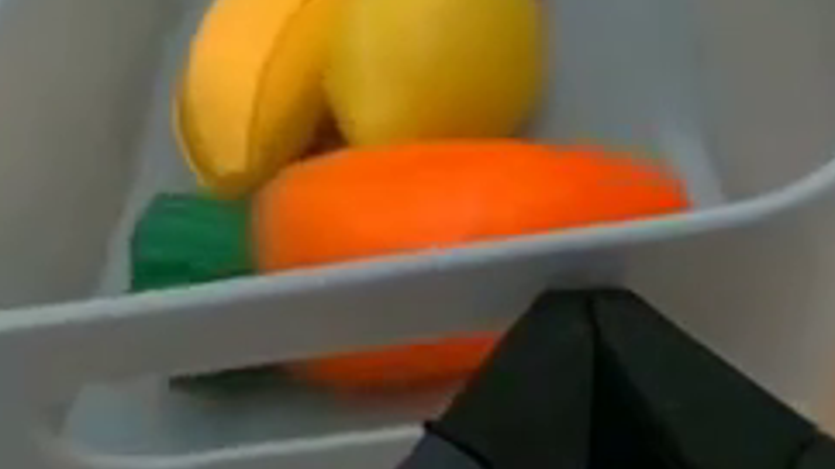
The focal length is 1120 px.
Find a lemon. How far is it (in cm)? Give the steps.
Pixel: (439, 22)
Edge pixels: (332, 39), (543, 39)
Span in the image = 543 - 332 = 211 px
Real span ~ 4.0 cm
Distance = focal length * real span / span in the image = 1120 * 4.0 / 211 = 21.2 cm
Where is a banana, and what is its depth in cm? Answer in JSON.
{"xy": [246, 98], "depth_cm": 21.6}
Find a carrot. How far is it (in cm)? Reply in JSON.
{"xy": [415, 194], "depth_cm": 17.4}
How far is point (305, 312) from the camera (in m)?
0.12
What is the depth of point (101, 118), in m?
0.23
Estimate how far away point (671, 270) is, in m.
0.11
